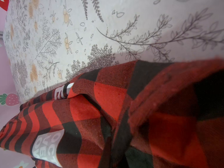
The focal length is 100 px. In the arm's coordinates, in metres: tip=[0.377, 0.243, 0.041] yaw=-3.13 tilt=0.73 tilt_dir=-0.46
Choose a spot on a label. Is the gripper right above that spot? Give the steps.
Label: at (47, 147)
Going straight down, the gripper lands at: (126, 129)
Error right in the image ≈ -0.101 m
Error up in the image ≈ -0.040 m
Image right, in the arm's axes = (cos(yaw), sin(yaw)) = (cos(-3.13), sin(-3.13)) = (-1.000, -0.012)
Image up, in the arm's axes = (-sin(yaw), cos(yaw)) = (0.012, -1.000)
Move = error right × image right + error up × image up = -0.101 × (-1.000, -0.012) + (-0.040) × (0.012, -1.000) = (0.101, 0.041) m
New position = tip + move = (0.377, 0.243) + (0.101, 0.041) = (0.478, 0.284) m
Distance to move = √(0.101² + 0.041²) = 0.109 m
Lined up (within 0.02 m)? 0.109 ≥ 0.02, so no
